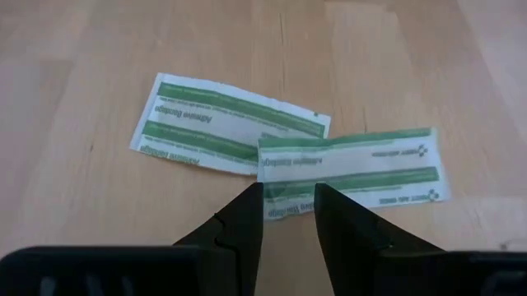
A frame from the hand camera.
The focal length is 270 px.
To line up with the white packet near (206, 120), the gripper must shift left.
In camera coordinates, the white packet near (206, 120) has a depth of 12.4 cm.
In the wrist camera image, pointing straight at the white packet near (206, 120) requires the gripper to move up.
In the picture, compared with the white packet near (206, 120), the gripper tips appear lower.
